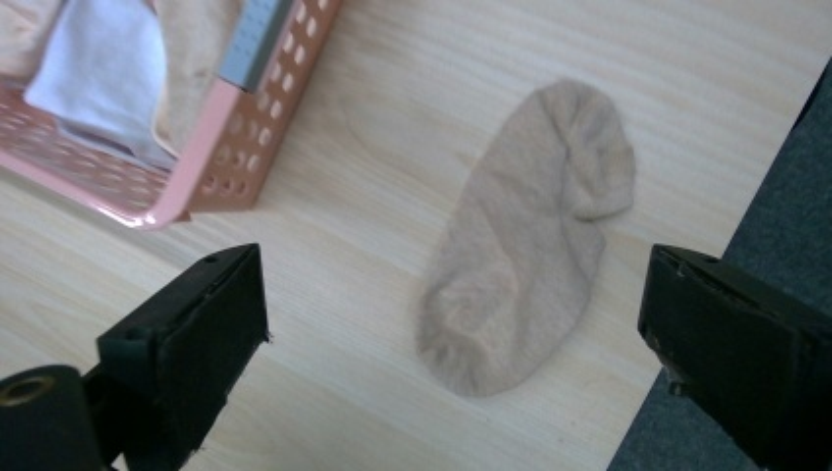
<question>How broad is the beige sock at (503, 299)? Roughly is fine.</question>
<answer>~8 centimetres</answer>
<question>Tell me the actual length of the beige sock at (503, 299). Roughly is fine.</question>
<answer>~18 centimetres</answer>
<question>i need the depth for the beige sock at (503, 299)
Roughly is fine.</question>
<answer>~23 centimetres</answer>
